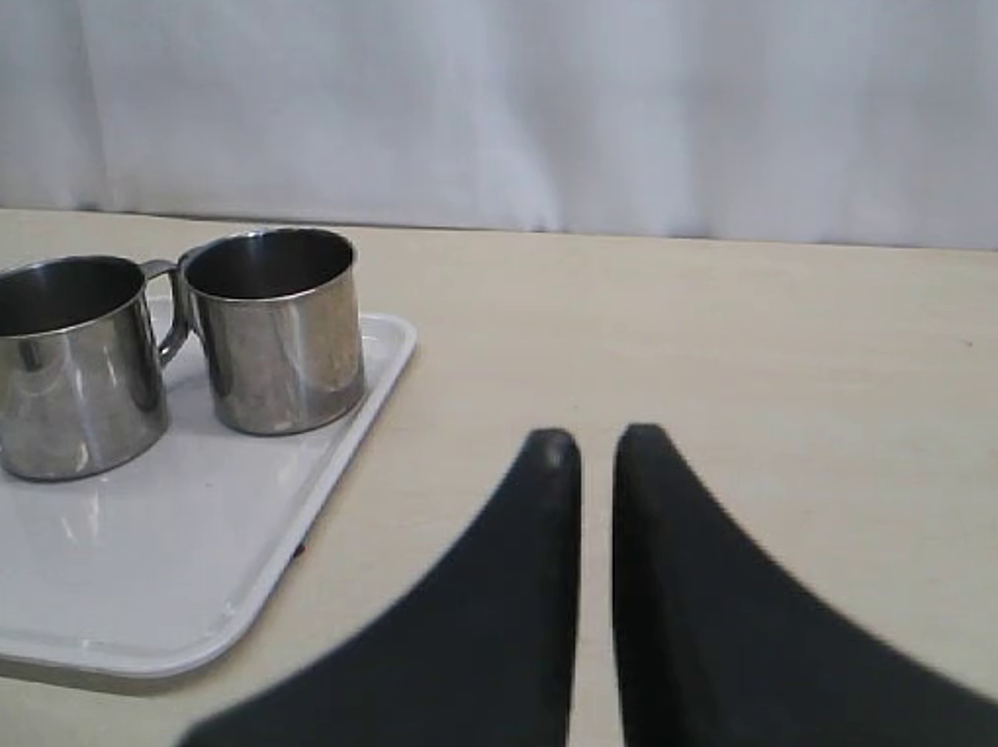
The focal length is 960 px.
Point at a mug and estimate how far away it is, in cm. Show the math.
Pixel: (59, 362)
Edge pixels: (37, 263), (90, 475)
Size in pixels = √((90 − 37)² + (475 − 263)²) = 219 px
Real size ≈ 11.0 cm
Distance = focal length × real size / size in pixels = 960 × 11.0 / 219 = 48.2 cm
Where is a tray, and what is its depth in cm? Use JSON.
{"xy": [157, 570], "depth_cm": 41.8}
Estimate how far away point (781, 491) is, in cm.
47.3
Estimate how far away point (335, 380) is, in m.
0.504
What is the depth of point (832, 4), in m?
0.657
